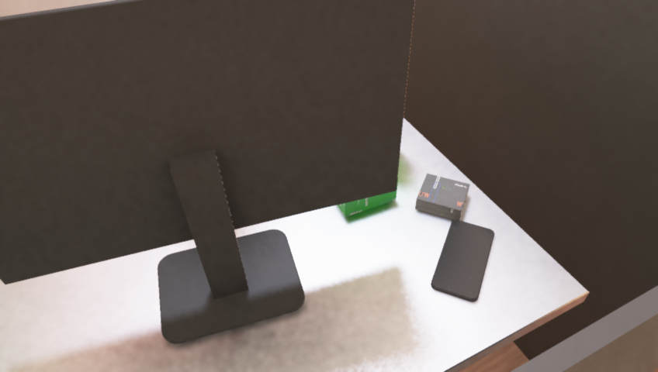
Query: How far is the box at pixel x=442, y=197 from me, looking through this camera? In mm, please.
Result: 885
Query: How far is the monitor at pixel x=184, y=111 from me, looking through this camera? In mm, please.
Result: 559
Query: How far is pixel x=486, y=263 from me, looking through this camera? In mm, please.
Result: 802
